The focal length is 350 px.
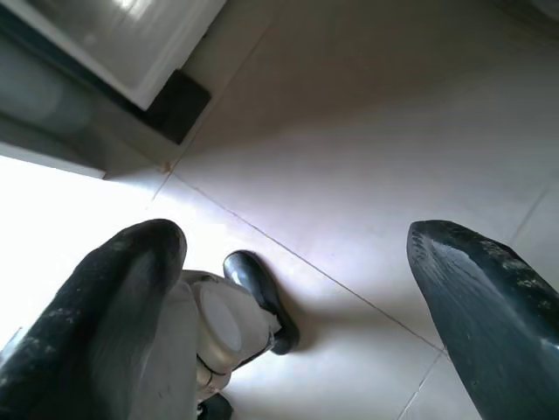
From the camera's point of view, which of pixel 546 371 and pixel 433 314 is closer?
pixel 546 371

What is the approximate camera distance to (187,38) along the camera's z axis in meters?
0.60

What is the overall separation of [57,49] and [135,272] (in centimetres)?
46.4

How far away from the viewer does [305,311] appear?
624mm

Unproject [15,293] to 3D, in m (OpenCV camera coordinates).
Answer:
(-0.526, 0.173, 0.702)

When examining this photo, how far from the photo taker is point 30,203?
70.9cm

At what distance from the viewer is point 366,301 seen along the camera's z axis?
0.61 metres

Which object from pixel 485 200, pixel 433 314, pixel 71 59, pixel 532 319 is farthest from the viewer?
pixel 485 200

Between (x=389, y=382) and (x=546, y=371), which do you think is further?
(x=389, y=382)

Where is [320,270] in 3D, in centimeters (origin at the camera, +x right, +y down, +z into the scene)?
(7.2, 11.4, 62.9)

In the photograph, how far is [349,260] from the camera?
2.059 feet

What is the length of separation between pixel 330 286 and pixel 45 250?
0.56 meters

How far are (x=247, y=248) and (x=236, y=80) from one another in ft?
1.01

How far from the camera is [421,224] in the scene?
94mm

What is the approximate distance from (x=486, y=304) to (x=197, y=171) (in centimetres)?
64.0

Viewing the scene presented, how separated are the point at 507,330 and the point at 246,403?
25.87 inches

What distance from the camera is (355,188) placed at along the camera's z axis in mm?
634

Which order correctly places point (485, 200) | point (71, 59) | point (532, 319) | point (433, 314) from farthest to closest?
1. point (485, 200)
2. point (71, 59)
3. point (433, 314)
4. point (532, 319)

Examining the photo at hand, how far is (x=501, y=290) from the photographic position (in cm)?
6.3

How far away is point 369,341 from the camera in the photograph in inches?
24.17

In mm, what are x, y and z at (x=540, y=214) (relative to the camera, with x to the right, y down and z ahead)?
(438, 14, 596)

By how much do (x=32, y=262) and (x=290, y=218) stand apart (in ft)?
1.71
